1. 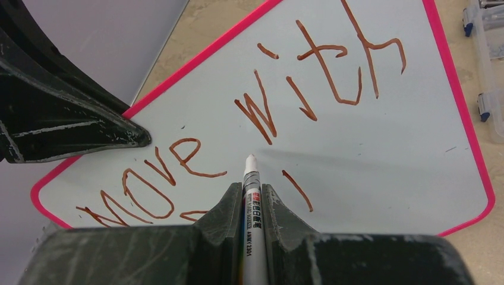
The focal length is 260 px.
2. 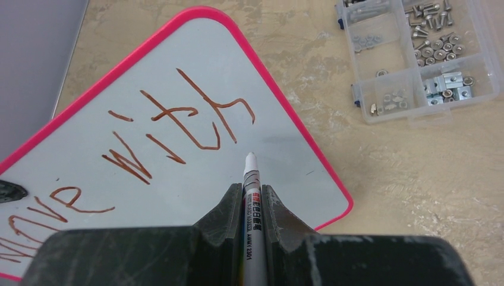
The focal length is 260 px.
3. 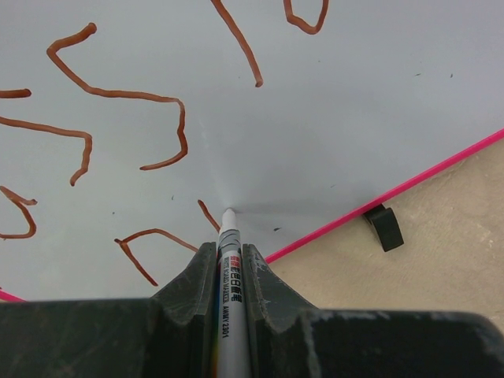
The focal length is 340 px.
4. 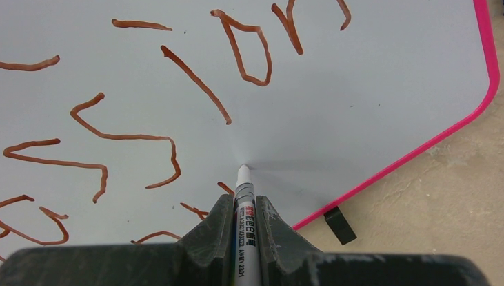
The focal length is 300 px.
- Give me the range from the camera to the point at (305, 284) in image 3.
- approx. 9.6 in
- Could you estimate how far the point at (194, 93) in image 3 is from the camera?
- approx. 6.2 in
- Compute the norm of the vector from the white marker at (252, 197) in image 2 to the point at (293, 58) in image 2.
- approx. 12.4 in
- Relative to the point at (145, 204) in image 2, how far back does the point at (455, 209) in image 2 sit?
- approx. 1.9 in
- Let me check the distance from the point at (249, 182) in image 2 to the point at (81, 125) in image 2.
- approx. 5.2 in
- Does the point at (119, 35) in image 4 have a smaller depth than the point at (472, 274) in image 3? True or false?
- true
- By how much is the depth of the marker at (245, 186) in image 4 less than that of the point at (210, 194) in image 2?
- 4.3 in
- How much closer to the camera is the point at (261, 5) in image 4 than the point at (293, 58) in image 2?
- 9.5 in
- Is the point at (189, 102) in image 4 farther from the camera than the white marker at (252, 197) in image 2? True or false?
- true
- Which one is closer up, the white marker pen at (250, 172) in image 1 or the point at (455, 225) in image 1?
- the white marker pen at (250, 172) in image 1
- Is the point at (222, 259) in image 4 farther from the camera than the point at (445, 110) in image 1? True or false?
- false
